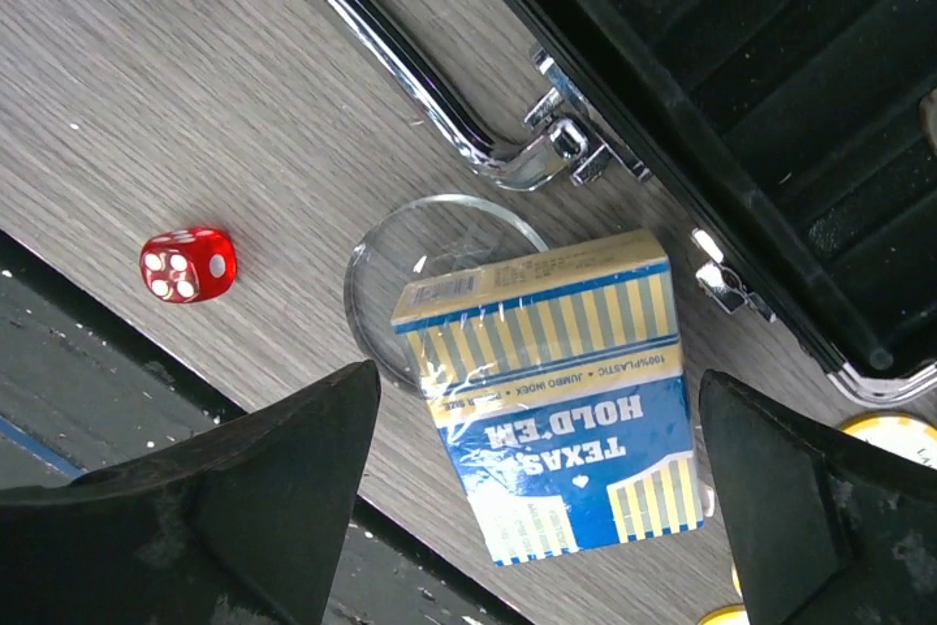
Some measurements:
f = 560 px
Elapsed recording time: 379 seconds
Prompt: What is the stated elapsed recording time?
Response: 379 seconds

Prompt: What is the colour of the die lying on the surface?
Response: Translucent red

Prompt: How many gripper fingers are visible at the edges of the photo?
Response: Two gripper fingers are visible.

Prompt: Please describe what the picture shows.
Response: The picture shows a Texas Hold'em card box between two black gripper fingers, partly covering a clear round object on a wood-grain surface, with a red die and a black case with metal fittings nearby.

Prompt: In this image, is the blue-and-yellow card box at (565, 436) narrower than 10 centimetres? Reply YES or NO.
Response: YES

